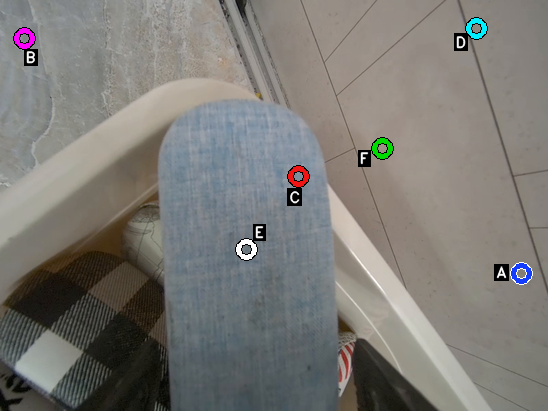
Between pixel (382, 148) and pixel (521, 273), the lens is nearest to pixel (521, 273).
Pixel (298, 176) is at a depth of 7.4 cm.
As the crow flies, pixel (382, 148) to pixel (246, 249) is 23.0 cm.
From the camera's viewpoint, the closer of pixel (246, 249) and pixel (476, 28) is pixel (246, 249).
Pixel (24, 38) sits 21.3 cm from the camera.
